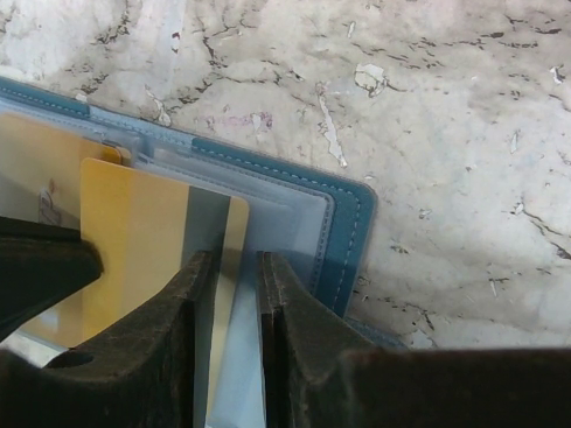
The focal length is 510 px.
the point at (x=187, y=238) distance from lens: 0.157 m
the point at (x=84, y=233) distance from the point at (x=202, y=18): 0.080 m
the point at (x=84, y=233) depth: 0.167 m
